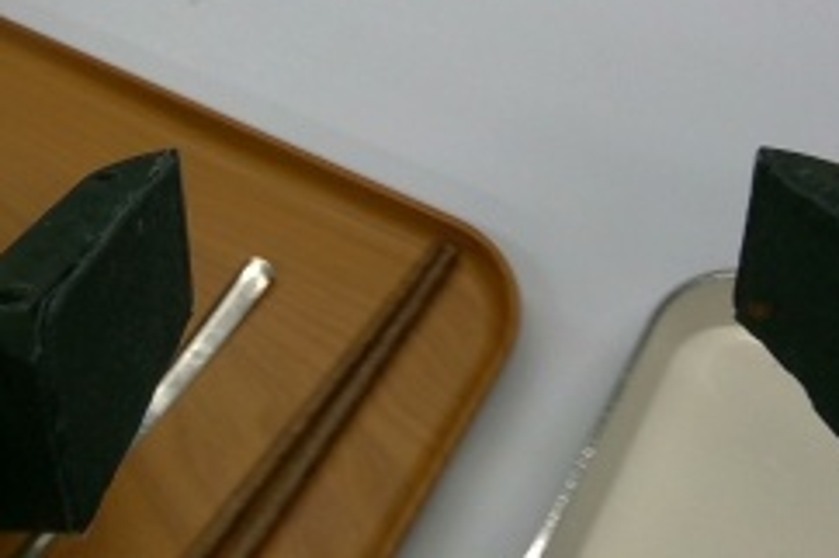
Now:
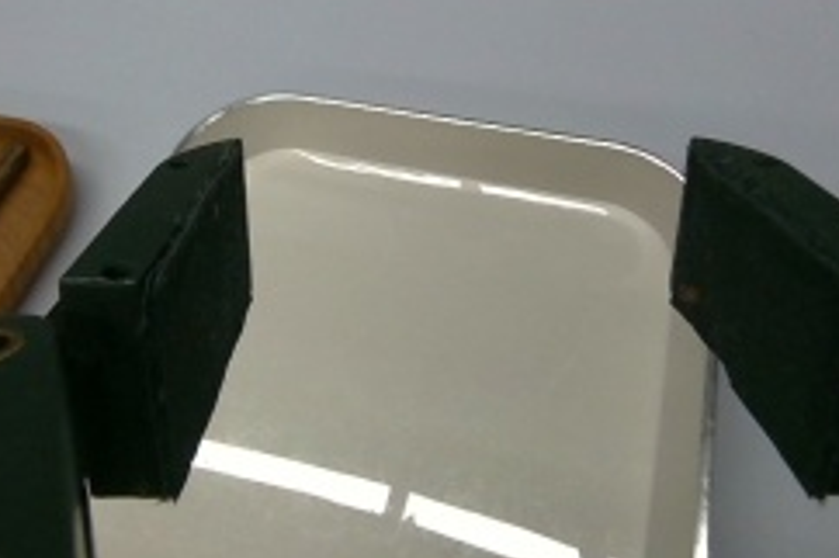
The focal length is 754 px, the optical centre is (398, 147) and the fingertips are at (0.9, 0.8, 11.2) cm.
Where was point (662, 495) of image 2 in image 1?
out of view
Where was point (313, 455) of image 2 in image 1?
out of view
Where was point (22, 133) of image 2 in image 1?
[457, 234]
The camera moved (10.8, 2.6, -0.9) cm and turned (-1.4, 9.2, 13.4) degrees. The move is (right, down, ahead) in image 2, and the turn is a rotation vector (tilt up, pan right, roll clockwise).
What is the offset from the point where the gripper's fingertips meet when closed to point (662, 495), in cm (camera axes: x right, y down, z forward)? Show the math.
In image 1: out of view, so can't triangulate
Depth ≈ 15.8 cm
Right of the camera = (x - centre x) × depth / focal length = (662 - 398) × 15.8 / 754 = 5.5 cm
Down from the camera = (y - centre y) × depth / focal length = (495 - 147) × 15.8 / 754 = 7.3 cm
Offset = (right, down, depth) - fingertips = (5.5, 7.3, 15.8) - (0.9, 0.8, 11.2) = (4.6, 6.5, 4.6) cm
Would closing now pinch that exact spot? no
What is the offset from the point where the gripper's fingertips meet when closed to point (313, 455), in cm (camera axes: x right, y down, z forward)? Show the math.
In image 1: out of view, so can't triangulate
Depth ≈ 17.6 cm
Right of the camera = (x - centre x) × depth / focal length = (313 - 398) × 17.6 / 754 = -2.0 cm
Down from the camera = (y - centre y) × depth / focal length = (455 - 147) × 17.6 / 754 = 7.2 cm
Offset = (right, down, depth) - fingertips = (-2.0, 7.2, 17.6) - (0.9, 0.8, 11.2) = (-2.9, 6.4, 6.4) cm
Would closing now pinch that exact spot? no
